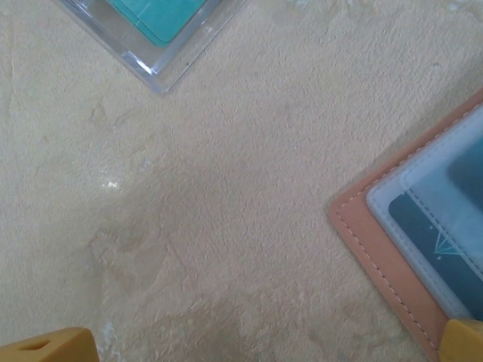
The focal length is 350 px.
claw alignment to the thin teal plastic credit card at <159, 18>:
Left by 1.5 in, then up by 3.2 in.
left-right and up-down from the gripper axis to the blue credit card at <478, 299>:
Right by 2.2 in, then up by 0.5 in.
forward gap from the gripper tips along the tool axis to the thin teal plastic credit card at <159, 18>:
2.9 in.
